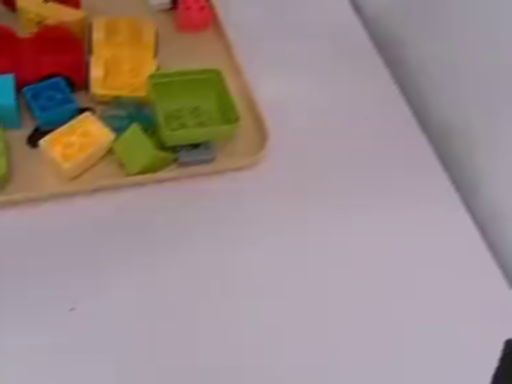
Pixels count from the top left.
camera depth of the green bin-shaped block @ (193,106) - 439 mm.
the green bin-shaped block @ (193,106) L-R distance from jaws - 45 mm left.
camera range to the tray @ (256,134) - 474 mm.
